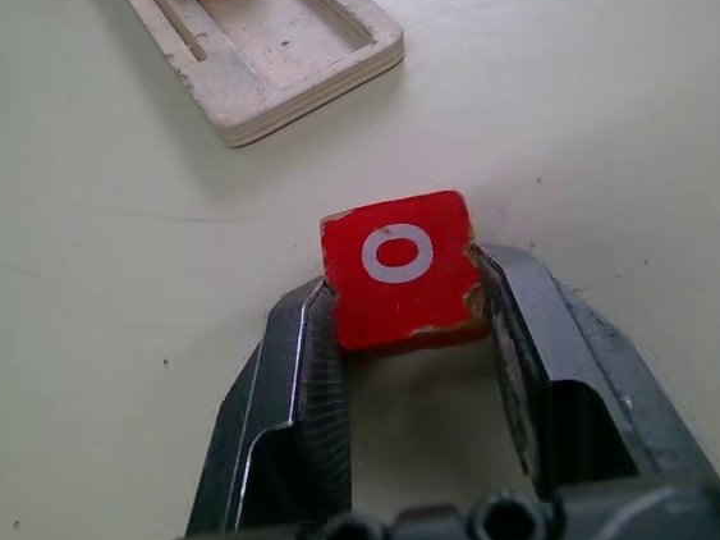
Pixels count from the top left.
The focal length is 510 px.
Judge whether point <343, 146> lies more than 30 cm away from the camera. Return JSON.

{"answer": false}

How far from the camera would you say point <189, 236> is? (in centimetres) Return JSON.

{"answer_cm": 12.9}

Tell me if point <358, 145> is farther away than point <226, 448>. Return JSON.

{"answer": true}

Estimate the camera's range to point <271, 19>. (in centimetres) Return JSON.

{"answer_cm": 15.6}

